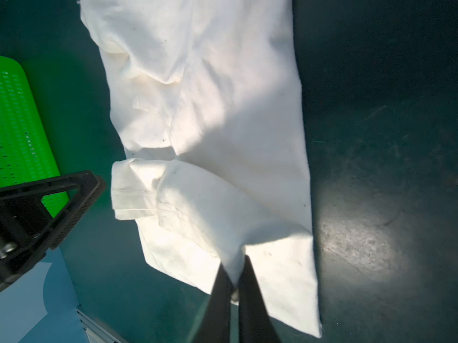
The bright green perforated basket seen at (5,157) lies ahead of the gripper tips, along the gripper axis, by 23.5 centimeters.
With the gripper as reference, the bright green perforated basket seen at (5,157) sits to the left.
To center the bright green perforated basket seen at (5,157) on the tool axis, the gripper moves 37.0 centimeters to the left and 5.3 centimeters down.
